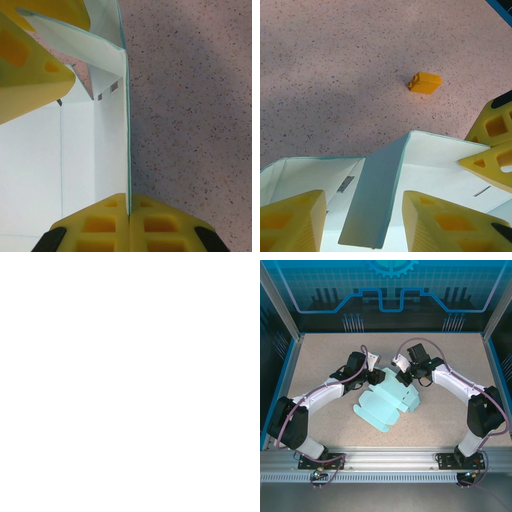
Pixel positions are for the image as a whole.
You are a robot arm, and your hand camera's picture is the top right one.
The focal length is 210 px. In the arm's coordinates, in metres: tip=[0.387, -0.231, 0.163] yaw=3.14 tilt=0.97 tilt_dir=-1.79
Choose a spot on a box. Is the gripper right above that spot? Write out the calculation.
Box: at (440, 173)
Spot straight below the gripper: (363, 200)
Gap right in the image: about 0.062 m
Gap up in the image: about 0.022 m
Image right, in the arm's axes = (cos(yaw), sin(yaw)) = (cos(3.14), sin(3.14)) = (-1.000, 0.002)
Image up, in the arm's axes = (-sin(yaw), cos(yaw)) = (-0.002, -1.000)
Move = gap right * image right + gap up * image up = 0.062 * (-1.000, 0.002) + 0.022 * (-0.002, -1.000) = (-0.062, -0.022) m
Target = tip + move = (0.387, -0.231) + (-0.062, -0.022) = (0.325, -0.253) m
Length of the move = sqrt((-0.062)^2 + (-0.022)^2) = 0.066 m
Lined up (within 0.02 m)? 0.066 >= 0.02, so no
